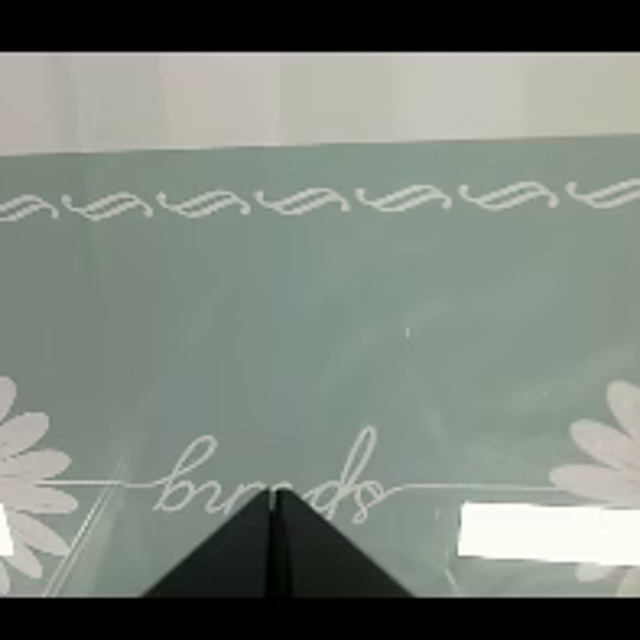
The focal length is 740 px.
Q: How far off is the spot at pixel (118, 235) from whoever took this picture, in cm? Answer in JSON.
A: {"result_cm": 27.7}
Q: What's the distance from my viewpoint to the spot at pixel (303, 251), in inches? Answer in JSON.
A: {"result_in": 10.9}
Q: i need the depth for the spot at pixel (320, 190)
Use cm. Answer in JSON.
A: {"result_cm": 27.0}
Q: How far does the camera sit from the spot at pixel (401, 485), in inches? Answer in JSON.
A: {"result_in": 12.1}
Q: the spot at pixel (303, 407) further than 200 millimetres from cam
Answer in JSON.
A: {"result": true}
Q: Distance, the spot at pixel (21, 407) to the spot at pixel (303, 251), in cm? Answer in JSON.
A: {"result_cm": 13.6}
